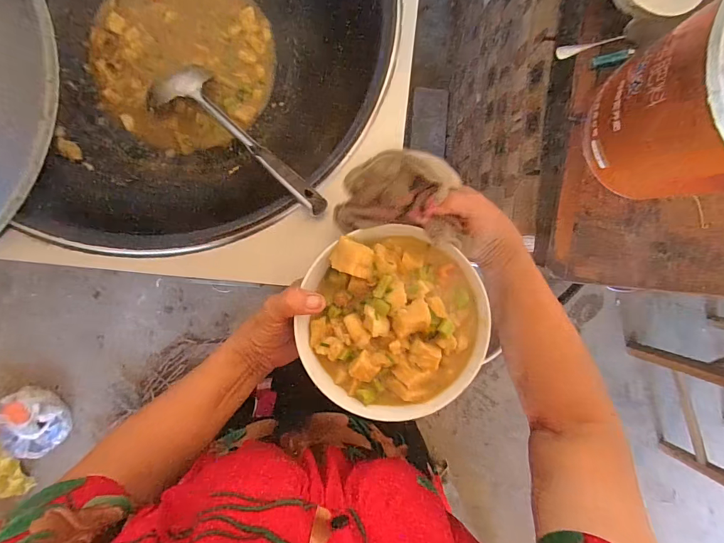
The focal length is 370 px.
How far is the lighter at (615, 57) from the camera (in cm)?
59.7
